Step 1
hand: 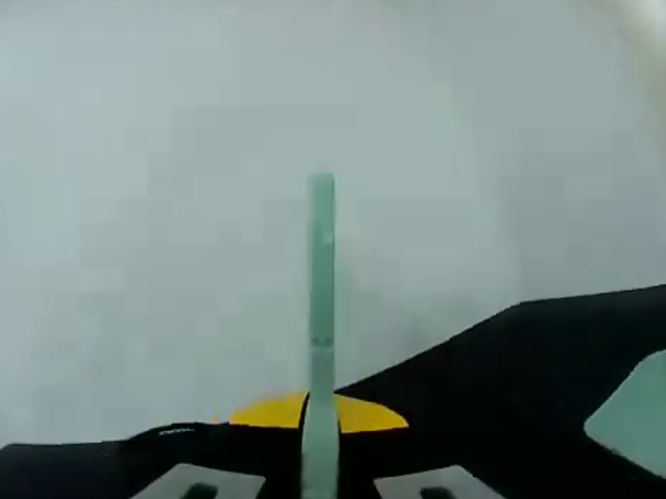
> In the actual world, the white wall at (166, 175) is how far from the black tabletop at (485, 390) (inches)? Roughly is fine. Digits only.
21
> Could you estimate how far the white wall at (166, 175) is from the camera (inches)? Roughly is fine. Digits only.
16
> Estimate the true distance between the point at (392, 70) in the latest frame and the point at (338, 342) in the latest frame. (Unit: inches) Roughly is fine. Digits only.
25
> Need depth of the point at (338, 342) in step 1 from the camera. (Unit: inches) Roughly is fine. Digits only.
19
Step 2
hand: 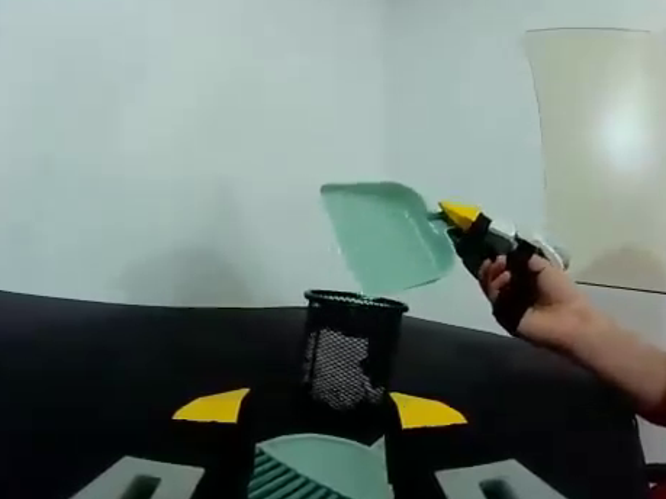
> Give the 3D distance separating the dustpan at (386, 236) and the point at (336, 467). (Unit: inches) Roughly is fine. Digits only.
9
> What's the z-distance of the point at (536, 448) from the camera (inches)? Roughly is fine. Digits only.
6
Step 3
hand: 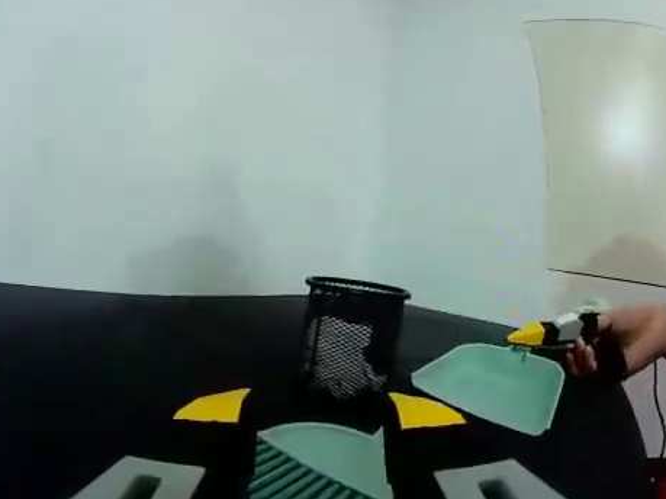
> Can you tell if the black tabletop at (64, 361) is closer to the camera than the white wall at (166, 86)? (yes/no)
yes
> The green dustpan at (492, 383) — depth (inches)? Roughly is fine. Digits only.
11
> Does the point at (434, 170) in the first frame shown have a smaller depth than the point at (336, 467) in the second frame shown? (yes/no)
no
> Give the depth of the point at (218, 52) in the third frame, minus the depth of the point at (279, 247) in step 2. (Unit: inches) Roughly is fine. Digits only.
-7
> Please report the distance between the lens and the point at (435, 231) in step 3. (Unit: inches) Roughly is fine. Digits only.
32
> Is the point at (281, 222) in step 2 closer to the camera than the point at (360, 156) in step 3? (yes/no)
yes
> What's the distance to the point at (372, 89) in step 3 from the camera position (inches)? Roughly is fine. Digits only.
35
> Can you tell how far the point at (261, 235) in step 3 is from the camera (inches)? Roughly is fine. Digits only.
26
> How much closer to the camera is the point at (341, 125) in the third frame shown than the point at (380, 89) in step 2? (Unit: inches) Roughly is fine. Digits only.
5
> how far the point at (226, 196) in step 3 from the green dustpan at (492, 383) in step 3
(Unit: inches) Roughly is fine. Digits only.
22
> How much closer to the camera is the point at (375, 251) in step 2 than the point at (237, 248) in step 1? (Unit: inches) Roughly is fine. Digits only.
5
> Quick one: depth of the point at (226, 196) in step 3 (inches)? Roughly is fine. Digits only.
23
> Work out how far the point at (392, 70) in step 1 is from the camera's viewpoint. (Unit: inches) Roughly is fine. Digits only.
25
